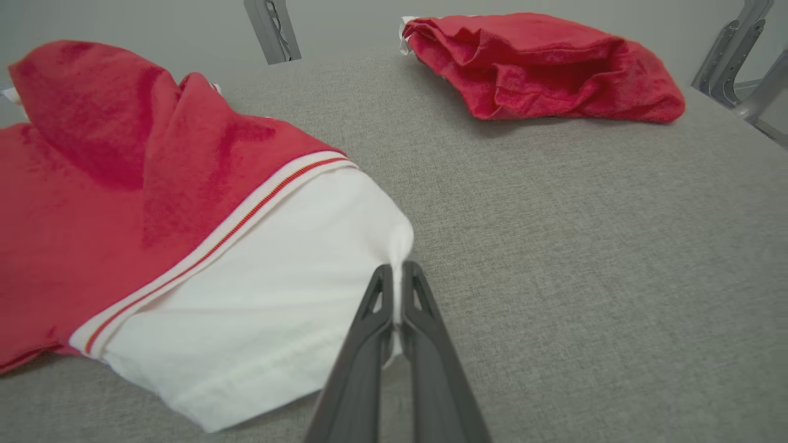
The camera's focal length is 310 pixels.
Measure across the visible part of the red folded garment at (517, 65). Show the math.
Real size ≈ 16.3 cm
Edges: (425, 64), (666, 69)
Apparent size = √((666 − 425)² + (69 − 64)²) = 241 px
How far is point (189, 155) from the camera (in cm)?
15.2
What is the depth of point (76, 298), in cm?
12.8
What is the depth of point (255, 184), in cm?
15.3
